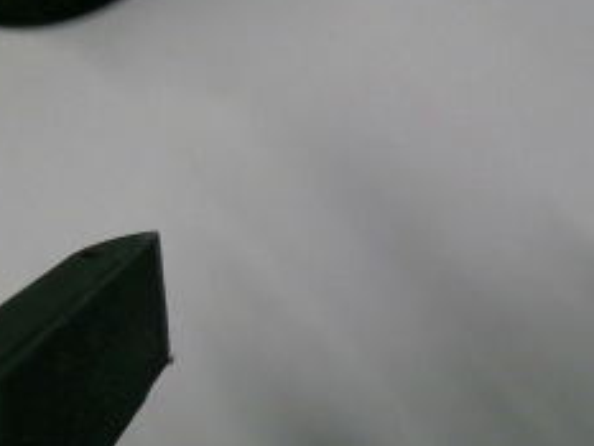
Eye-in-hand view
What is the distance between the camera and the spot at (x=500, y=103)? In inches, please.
The depth is 6.4 in.
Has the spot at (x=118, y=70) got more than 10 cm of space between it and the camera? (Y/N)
Y
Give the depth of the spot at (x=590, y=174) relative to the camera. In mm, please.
It's 147 mm away.
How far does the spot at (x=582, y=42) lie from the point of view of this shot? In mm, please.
Maybe 168 mm.
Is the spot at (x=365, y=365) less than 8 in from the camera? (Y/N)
Y
